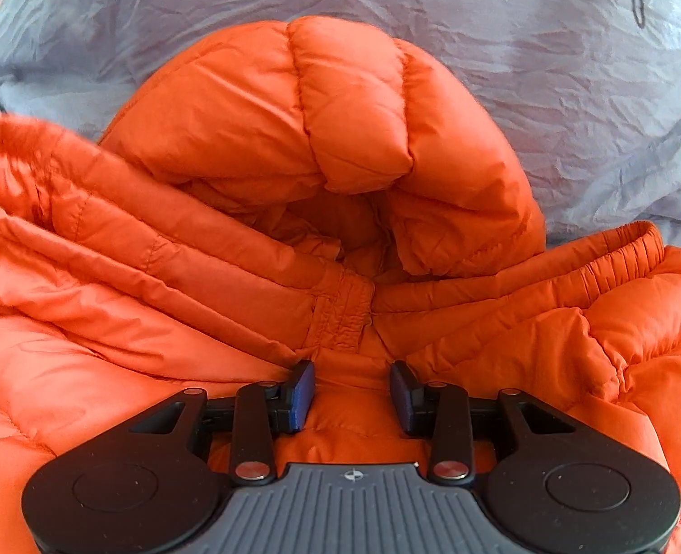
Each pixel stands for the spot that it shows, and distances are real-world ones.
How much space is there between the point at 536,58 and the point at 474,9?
0.048m

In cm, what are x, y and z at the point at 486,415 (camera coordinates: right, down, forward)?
(3.8, 3.6, 7.8)

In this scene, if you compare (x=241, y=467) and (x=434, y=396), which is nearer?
(x=241, y=467)

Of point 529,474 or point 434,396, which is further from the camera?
point 434,396

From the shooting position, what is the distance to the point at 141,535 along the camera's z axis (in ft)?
0.111

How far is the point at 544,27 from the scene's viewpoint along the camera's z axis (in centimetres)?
13.7

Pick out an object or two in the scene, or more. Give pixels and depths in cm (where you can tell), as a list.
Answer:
- lilac bedsheet (595, 116): 15.4 cm
- orange puffer jacket (121, 342)

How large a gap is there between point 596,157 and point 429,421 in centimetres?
21.1

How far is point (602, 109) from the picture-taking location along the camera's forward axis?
0.149 metres

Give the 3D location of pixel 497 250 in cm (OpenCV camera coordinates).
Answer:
(6.8, -1.2, 13.7)

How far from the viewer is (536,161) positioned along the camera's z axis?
0.617ft

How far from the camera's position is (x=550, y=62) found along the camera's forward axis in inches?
5.81

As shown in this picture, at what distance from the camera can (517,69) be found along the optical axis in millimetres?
160

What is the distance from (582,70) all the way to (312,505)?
0.245 meters

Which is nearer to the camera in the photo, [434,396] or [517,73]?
[434,396]

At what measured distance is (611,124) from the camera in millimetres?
153

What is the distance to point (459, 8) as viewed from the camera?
5.67 inches

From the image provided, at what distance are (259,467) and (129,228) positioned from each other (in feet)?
0.360
